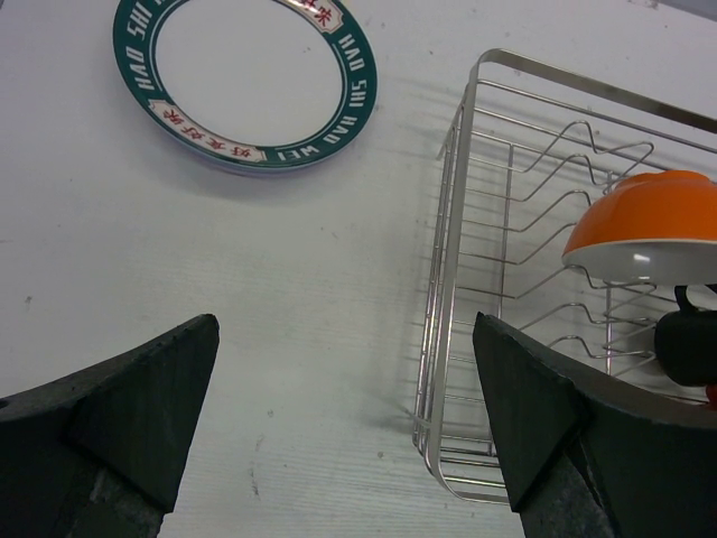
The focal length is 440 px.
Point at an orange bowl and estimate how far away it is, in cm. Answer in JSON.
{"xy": [651, 232], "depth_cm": 25.2}
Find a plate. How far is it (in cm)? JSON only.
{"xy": [285, 92], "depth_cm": 36.1}
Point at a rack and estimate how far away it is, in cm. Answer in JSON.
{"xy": [543, 139], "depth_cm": 44.9}
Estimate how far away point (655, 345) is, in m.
0.398
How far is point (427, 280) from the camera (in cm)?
38.3
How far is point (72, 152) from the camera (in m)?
0.337
